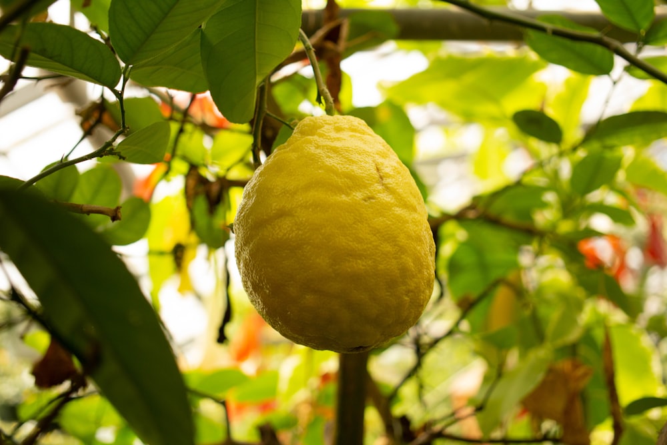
### Camera-to-lemon near (x=335, y=238) range? [inches] Just the number.
15.9

### Does the lemon near (x=335, y=238) fit in 8.8 inches of space side to side? (yes/no)
Yes.

### distance from camera to the dark green leaf near (x=570, y=49)? [inches] Just the number.
22.5

